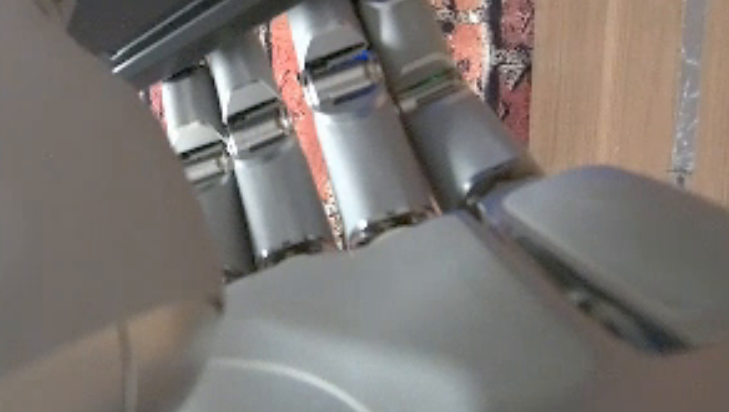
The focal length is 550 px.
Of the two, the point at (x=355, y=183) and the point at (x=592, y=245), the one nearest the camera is the point at (x=592, y=245).
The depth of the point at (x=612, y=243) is 0.08m.
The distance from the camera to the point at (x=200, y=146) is 0.13m.
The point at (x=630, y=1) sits 0.35m from the camera.
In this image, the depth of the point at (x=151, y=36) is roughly 0.12m.
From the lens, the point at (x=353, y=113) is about 0.12m away.
